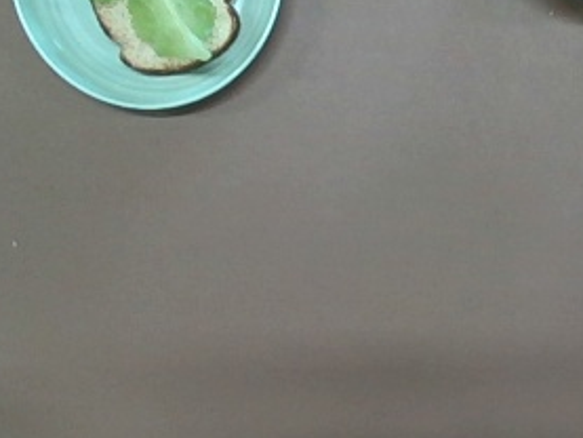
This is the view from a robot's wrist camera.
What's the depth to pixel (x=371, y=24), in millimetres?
Approximately 615 millimetres.

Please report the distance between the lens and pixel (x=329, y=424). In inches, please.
Approximately 25.2 inches.

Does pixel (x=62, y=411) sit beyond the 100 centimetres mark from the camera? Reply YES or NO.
NO.

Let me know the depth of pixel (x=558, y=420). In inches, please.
Approximately 23.9 inches.

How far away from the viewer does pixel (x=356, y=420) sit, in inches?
Approximately 25.0 inches.

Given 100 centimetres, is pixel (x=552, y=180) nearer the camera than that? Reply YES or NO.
YES.

